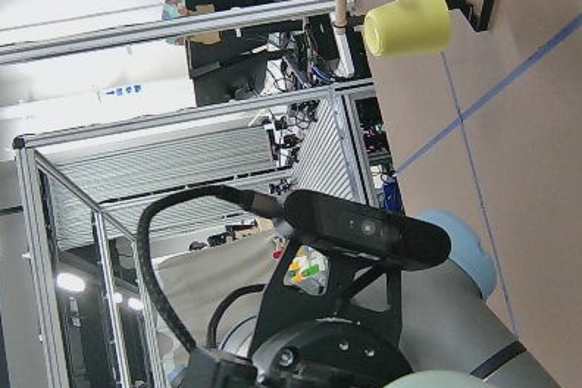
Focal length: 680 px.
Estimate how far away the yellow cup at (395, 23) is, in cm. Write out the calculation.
Real size ≈ 9.9 cm
Opposite edges: (364, 26), (449, 19)
Size in the image = sqrt((449 - 364)^2 + (26 - 19)^2) = 85 px
Distance = focal length * real size / size in the image = 680 * 9.9 / 85 = 79.2 cm
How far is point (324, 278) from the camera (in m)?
0.36
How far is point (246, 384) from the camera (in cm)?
22.3
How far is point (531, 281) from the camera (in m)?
0.89
